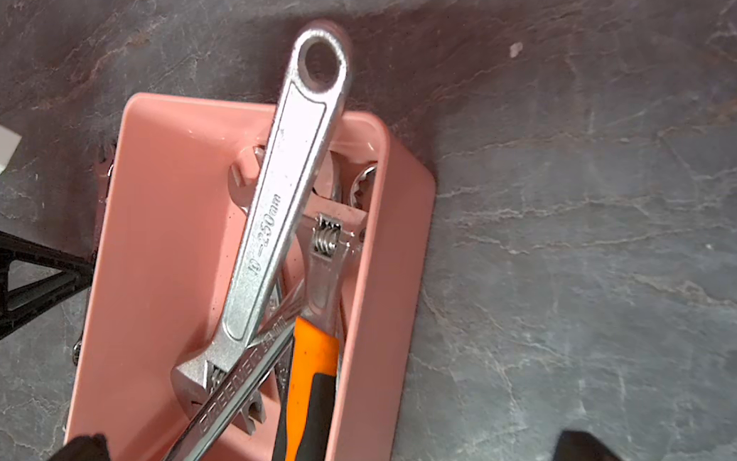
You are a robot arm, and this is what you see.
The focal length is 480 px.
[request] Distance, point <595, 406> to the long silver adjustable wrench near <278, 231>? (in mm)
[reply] 153 millimetres
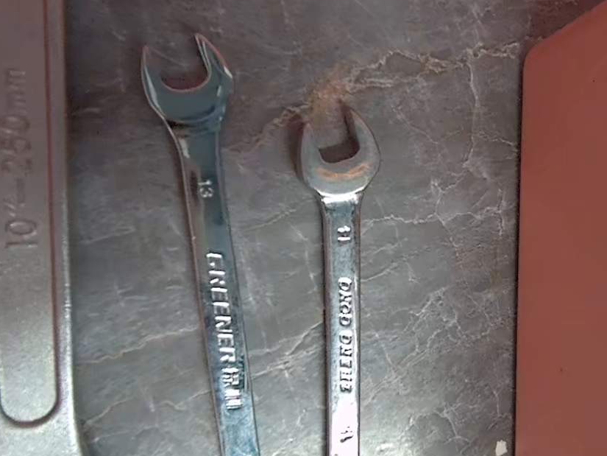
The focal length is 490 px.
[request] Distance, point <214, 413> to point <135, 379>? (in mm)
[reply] 27 millimetres
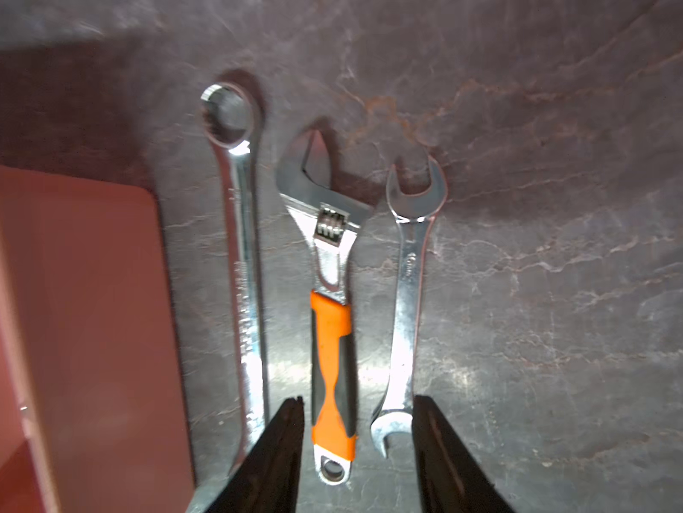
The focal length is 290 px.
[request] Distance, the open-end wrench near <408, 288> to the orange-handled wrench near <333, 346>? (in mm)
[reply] 54 millimetres
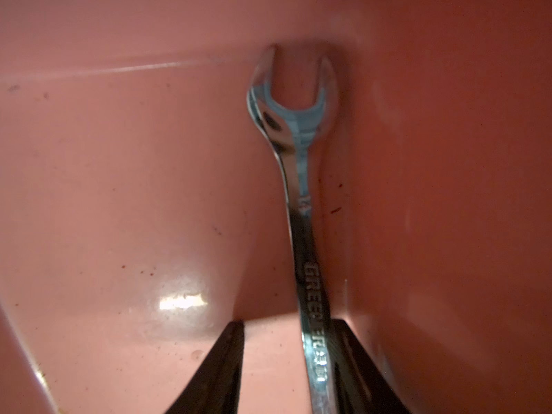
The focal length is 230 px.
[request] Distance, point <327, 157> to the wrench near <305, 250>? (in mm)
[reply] 33 millimetres
